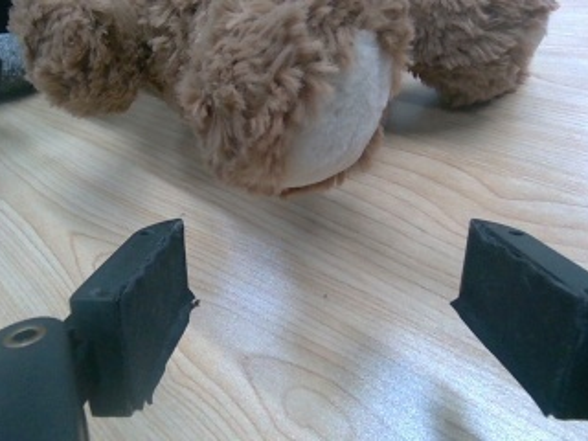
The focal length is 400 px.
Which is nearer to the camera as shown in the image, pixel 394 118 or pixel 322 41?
pixel 322 41

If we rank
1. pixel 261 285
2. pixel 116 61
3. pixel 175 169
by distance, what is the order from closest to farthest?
pixel 261 285 → pixel 116 61 → pixel 175 169

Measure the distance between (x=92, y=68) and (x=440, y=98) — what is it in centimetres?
19.2

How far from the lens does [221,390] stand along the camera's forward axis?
0.447ft

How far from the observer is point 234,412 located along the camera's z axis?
0.427 feet

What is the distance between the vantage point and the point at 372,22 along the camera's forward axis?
12.3 centimetres

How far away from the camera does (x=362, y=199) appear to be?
7.50 inches

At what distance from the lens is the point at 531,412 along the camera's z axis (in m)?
0.115

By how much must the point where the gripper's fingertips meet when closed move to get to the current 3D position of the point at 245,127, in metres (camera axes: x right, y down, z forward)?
(-0.023, -0.035, 0.012)

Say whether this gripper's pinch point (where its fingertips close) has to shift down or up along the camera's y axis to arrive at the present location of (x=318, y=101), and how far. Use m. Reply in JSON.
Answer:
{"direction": "up", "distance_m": 0.042}

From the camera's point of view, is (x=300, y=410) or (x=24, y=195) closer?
(x=300, y=410)

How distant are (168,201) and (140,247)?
0.139 m

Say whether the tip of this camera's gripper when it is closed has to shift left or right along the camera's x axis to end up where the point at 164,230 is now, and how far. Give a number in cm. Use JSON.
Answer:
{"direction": "left", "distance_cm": 3.7}

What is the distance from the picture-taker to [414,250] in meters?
0.163

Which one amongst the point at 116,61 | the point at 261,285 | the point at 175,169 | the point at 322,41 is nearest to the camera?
the point at 322,41

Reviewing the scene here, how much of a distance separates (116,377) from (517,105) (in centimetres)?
23.6

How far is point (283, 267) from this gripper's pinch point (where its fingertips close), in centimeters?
6.0

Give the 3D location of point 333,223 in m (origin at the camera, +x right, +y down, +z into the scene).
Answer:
(0.018, 0.001, 0.183)

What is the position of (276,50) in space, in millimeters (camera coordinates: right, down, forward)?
(-5, -50, 118)

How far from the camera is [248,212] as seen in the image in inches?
7.81

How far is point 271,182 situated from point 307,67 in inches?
1.53

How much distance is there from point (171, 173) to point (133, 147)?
1.97 inches

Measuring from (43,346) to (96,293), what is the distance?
1.1 cm

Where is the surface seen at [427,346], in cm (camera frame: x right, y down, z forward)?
(4.5, 4.2, 13.4)

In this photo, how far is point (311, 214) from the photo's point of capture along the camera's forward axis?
0.190 m

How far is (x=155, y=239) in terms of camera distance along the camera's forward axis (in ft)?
0.283

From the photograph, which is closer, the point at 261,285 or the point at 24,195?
the point at 261,285
